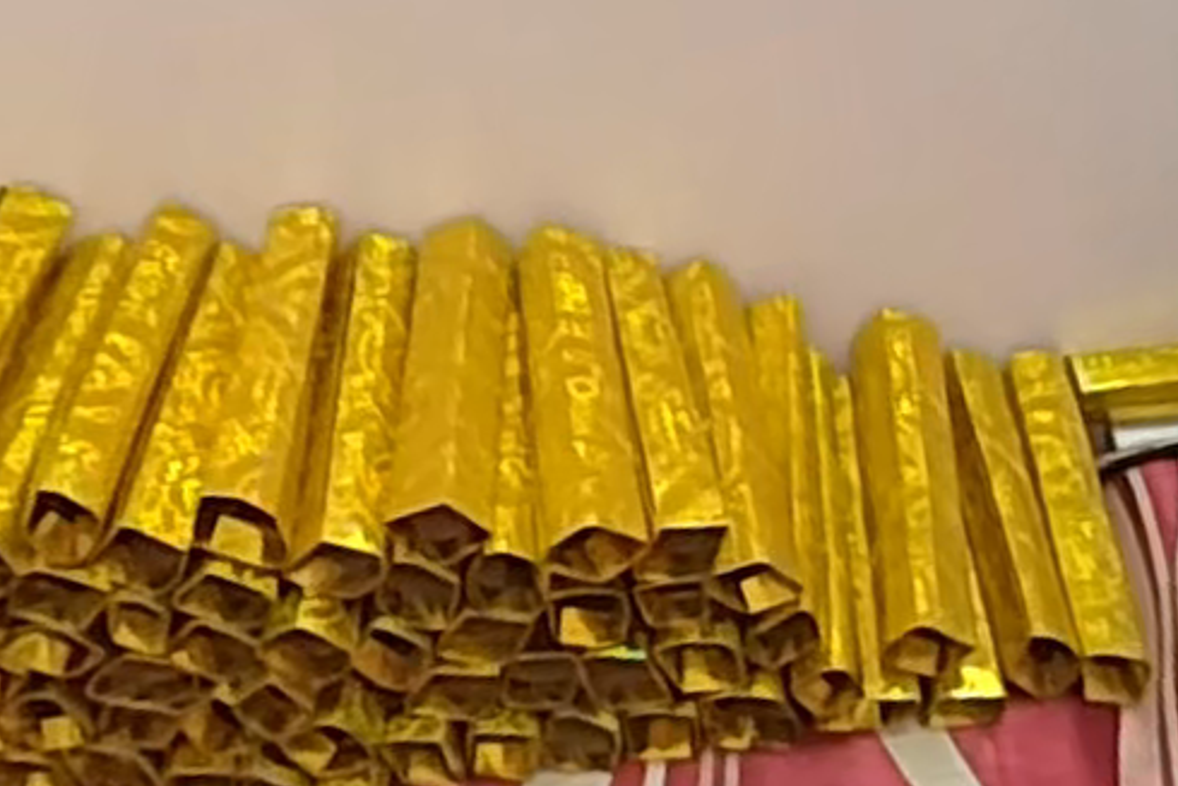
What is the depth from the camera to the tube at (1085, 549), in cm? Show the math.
Edges: (1039, 350), (1124, 704)
Actual span across the line of sight ≈ 11.5 cm
Span in the image = sqrt((1124 - 1039)^2 + (704 - 350)^2) = 364 px
Focal length ≈ 1670 px
Distance from the camera = focal length * actual span / span in the image = 1670 * 11.5 / 364 = 52.8 cm
